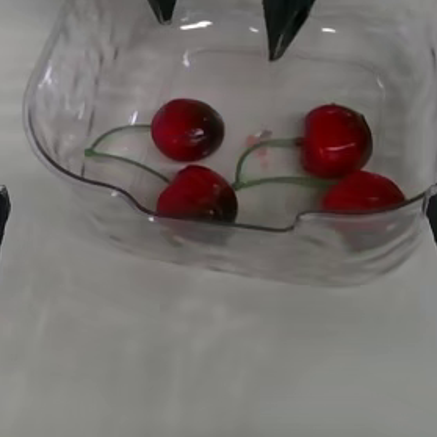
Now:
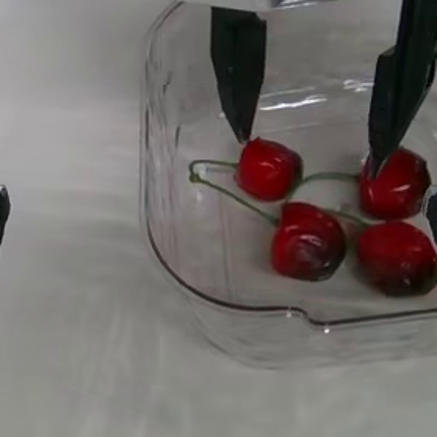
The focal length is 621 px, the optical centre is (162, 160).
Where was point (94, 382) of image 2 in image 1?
[41, 291]
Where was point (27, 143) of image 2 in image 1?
out of view
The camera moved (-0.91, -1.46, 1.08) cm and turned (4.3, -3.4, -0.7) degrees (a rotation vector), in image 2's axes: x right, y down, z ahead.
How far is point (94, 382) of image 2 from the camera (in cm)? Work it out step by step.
Same point in image 1: (41, 291)
Lens distortion: small
Without the rotation = (41, 291) rotated by (-4.3, 3.4, 0.7) degrees = (75, 338)
Parallax in y = 338 - 382 = -44 px
Pixels from centre = 338 - 160 = 178 px
Depth = (focal length * move down - pixels from centre * move ahead) / parallax = (621 * (-1.46) - 178 * 1.08) / (-44) = (-906.66 - 192.24) / (-44) = -1098.9 / (-44) = 25.0 cm
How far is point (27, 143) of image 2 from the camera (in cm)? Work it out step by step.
Same point in image 1: out of view, so can't triangulate
Depth by eye ~ 32.7 cm
